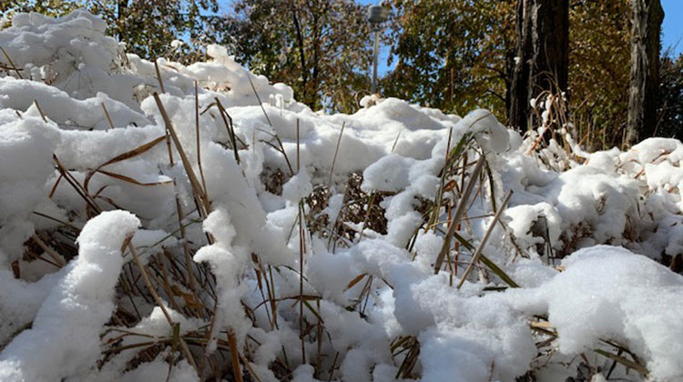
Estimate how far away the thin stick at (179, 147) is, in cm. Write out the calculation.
Endpoints: (156, 93), (208, 213)
Actual span ~ 17.8 cm
Apparent span = sqrt((208 - 156)**2 + (213 - 93)**2) = 131 px
Focal length ~ 470 px
Depth = focal length * actual span / apparent span = 470 * 17.8 / 131 = 63.9 cm
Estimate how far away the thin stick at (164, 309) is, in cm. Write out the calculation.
Endpoints: (128, 244), (199, 376)
Actual span ~ 19.5 cm
Apparent span = sqrt((199 - 128)**2 + (376 - 244)**2) = 150 px
Depth = focal length * actual span / apparent span = 470 * 19.5 / 150 = 61.1 cm
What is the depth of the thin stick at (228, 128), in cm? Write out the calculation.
Endpoints: (216, 97), (239, 162)
Actual span ~ 12.1 cm
Apparent span = sqrt((239 - 216)**2 + (162 - 97)**2) = 69 px
Depth = focal length * actual span / apparent span = 470 * 12.1 / 69 = 82.4 cm
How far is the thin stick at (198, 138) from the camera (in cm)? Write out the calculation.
Endpoints: (196, 80), (202, 188)
Actual span ~ 15.3 cm
Apparent span = sqrt((202 - 196)**2 + (188 - 80)**2) = 108 px
Depth = focal length * actual span / apparent span = 470 * 15.3 / 108 = 66.6 cm
